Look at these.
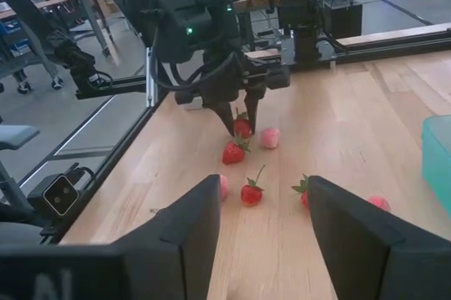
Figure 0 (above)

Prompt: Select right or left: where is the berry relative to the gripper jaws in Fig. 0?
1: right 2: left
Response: 1

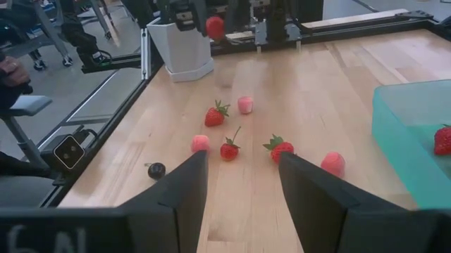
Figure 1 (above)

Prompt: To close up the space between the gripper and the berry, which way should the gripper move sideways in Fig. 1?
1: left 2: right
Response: 2

